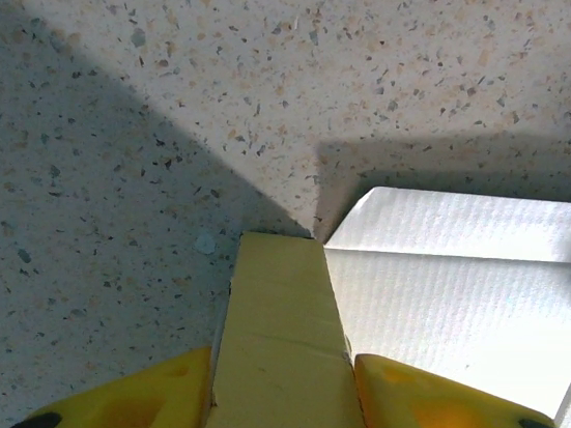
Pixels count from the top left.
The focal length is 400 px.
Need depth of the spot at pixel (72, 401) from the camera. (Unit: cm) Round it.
7
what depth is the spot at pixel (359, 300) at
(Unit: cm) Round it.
16
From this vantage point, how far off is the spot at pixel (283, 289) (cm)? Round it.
11
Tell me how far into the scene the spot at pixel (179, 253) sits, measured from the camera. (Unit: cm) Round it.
15
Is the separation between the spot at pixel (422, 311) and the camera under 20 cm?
Yes.
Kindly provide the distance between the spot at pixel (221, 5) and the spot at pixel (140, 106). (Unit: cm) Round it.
4
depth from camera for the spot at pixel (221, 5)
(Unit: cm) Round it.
12
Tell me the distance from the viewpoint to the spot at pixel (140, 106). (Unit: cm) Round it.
13
